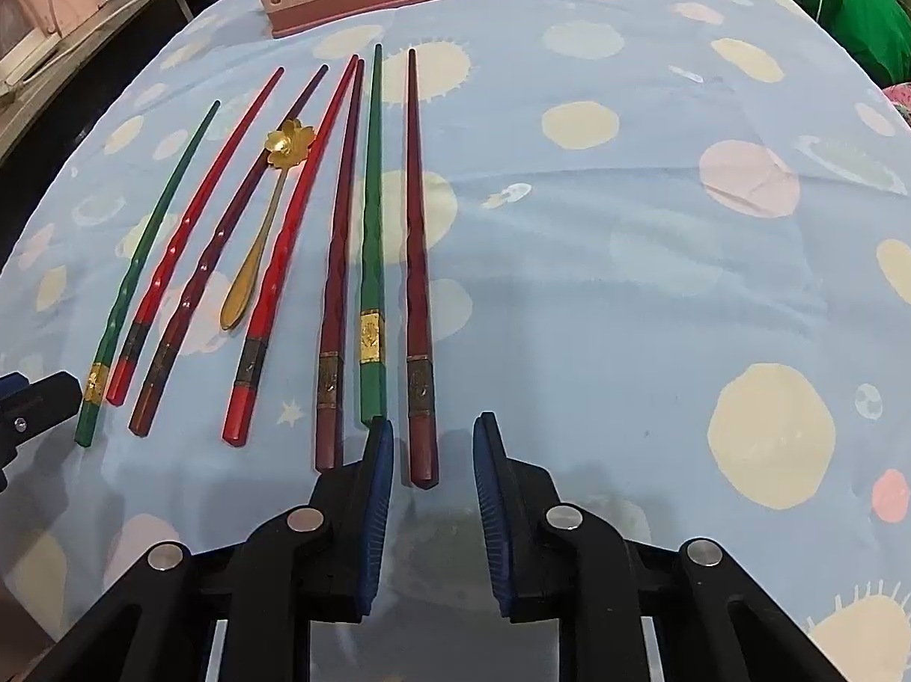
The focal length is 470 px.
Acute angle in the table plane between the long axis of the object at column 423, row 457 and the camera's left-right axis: 87°
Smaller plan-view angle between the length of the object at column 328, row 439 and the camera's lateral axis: 89°
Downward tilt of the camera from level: 62°
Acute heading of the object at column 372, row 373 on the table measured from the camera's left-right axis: 88°
